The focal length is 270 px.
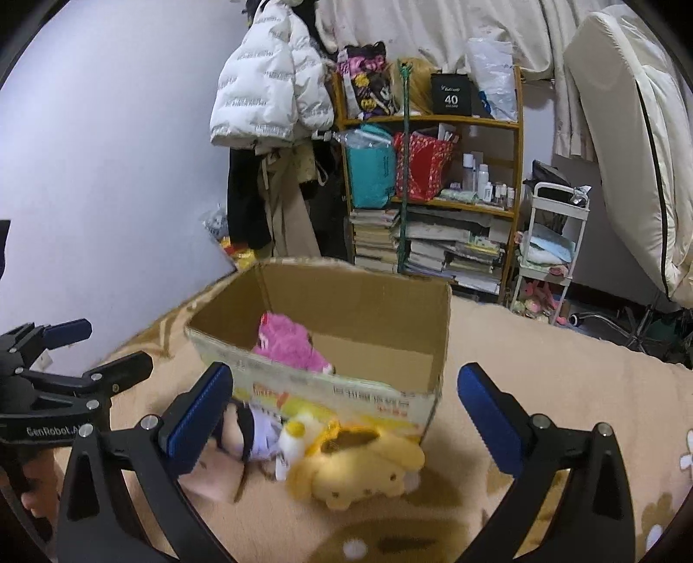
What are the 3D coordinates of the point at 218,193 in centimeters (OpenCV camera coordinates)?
(-61.6, -45.9, 114.4)

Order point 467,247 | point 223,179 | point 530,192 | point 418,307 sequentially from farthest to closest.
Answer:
point 223,179 > point 467,247 > point 530,192 > point 418,307

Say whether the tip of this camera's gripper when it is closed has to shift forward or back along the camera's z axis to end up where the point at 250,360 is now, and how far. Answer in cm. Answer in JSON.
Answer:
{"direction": "forward", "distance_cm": 7.7}

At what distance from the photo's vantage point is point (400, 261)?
107.2 cm

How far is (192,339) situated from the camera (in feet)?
0.771

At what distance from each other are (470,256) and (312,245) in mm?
680

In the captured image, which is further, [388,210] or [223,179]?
[223,179]

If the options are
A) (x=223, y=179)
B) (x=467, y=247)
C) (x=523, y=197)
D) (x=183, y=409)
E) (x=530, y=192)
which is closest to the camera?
(x=183, y=409)

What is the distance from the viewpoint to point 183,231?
3.473 feet

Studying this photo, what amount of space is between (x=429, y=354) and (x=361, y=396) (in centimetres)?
17.3

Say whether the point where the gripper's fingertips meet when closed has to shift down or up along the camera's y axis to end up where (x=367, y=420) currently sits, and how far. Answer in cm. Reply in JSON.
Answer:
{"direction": "down", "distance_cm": 7.4}

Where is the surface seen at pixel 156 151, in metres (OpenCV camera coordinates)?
(-0.819, -0.590, 0.829)

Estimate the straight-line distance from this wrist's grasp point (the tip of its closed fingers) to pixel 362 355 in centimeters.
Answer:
21.8

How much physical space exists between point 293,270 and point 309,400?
169mm

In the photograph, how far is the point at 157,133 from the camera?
0.799 metres

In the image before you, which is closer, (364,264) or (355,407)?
(355,407)

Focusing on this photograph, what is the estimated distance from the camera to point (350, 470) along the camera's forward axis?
169mm

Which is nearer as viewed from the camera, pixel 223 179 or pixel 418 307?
pixel 418 307

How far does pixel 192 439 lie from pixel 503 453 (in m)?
0.098

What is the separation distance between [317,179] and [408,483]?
1.156 meters

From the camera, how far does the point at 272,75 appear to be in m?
0.654

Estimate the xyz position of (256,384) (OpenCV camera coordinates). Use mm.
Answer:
(-85, 93, 235)

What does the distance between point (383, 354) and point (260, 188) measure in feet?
3.098

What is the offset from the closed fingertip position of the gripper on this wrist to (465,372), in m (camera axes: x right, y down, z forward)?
(0.048, -0.002, -0.032)

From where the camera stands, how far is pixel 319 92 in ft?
2.570

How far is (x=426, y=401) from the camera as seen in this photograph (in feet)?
0.535

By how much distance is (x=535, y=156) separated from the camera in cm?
82.1
